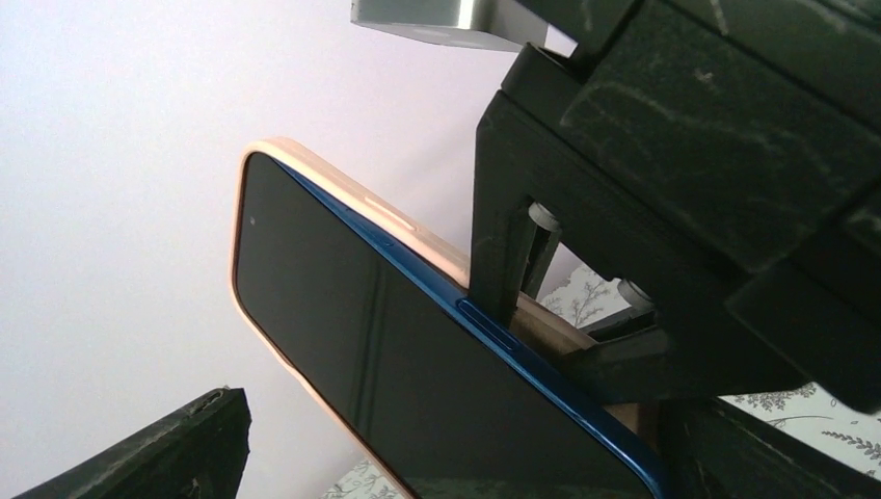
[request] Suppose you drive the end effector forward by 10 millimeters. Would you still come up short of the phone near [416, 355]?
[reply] Yes.
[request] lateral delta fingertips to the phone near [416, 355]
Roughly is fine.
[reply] Left 9 millimeters.
